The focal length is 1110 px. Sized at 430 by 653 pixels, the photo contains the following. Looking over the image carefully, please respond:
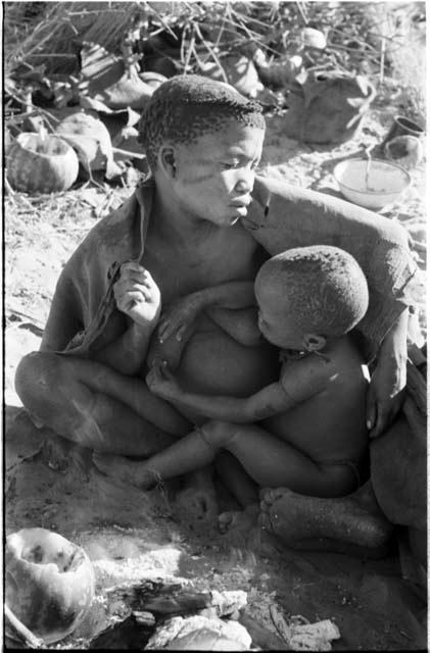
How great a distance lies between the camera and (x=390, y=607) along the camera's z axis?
3.20 meters

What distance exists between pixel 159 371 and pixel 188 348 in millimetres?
117

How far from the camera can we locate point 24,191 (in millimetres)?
6062

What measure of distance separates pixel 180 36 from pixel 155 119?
4.69 meters

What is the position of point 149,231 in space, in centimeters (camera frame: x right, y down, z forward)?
(-20, -29, 334)

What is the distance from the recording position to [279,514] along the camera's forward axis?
334 cm

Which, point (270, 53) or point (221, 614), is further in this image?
point (270, 53)

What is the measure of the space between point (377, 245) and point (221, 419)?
0.71 metres

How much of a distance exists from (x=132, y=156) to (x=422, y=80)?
8.79 ft

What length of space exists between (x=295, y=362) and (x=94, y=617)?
0.93m

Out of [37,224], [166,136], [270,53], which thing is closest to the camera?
[166,136]

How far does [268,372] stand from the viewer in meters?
3.43

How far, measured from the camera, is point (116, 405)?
350cm

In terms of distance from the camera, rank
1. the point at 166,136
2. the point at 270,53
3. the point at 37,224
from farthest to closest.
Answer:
1. the point at 270,53
2. the point at 37,224
3. the point at 166,136

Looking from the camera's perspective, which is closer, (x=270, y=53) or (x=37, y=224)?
(x=37, y=224)

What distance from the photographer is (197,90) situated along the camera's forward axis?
2.95 meters

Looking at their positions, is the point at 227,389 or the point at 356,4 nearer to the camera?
the point at 227,389

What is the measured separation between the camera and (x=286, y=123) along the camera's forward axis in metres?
7.16

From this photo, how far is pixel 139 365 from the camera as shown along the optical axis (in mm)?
3445

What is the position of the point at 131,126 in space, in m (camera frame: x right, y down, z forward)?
(-0.51, -1.23, 6.75)

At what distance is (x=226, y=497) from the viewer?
3582 mm

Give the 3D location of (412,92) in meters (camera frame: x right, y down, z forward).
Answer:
(1.39, -1.65, 7.77)

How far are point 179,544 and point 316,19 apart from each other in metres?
5.34
